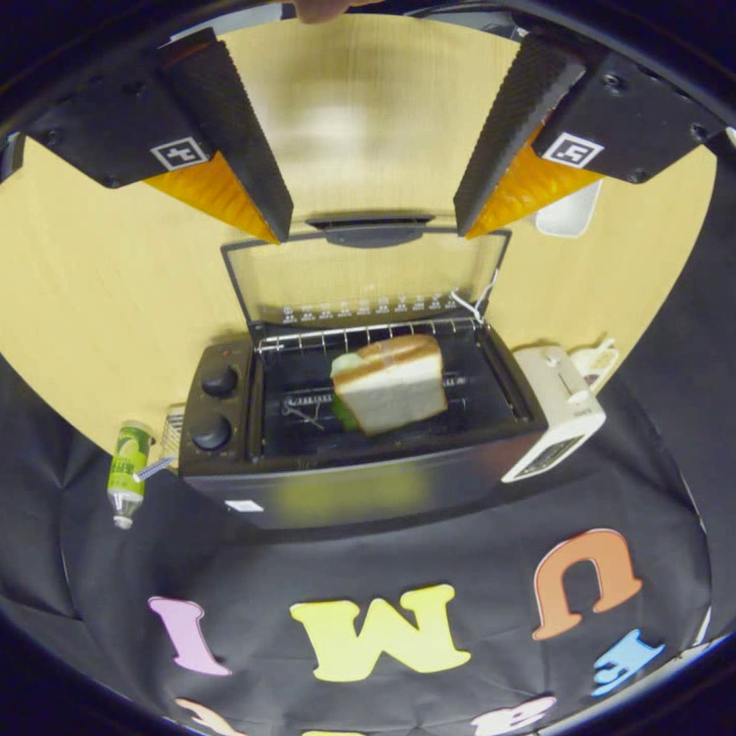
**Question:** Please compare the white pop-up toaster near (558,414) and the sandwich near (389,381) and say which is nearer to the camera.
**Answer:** The sandwich.

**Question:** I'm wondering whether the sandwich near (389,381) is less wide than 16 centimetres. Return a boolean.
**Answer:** True

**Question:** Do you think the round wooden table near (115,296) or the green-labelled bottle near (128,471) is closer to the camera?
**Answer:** The round wooden table.

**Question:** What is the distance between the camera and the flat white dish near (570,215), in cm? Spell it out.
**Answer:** Twenty-seven centimetres.

